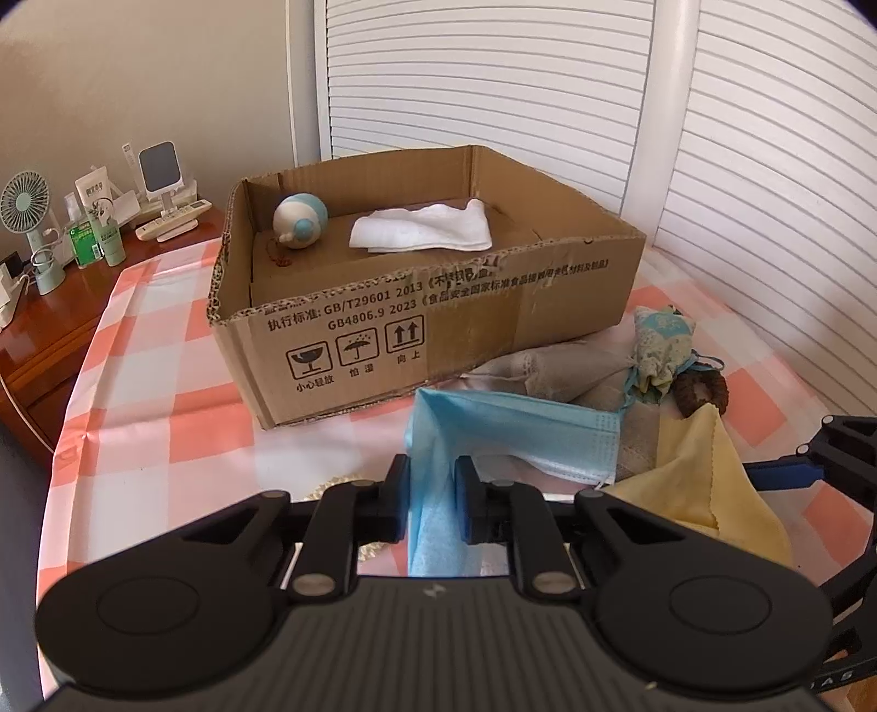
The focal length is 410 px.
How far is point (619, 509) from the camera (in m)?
0.08
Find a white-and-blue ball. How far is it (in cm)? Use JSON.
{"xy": [302, 216], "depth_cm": 29.4}
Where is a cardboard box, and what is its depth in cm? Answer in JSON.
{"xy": [321, 329], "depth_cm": 17.5}
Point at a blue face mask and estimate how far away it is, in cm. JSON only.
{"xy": [568, 441], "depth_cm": 15.0}
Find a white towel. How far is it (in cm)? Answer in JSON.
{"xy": [433, 226], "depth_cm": 32.9}
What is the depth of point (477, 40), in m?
0.46
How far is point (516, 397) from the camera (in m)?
0.15
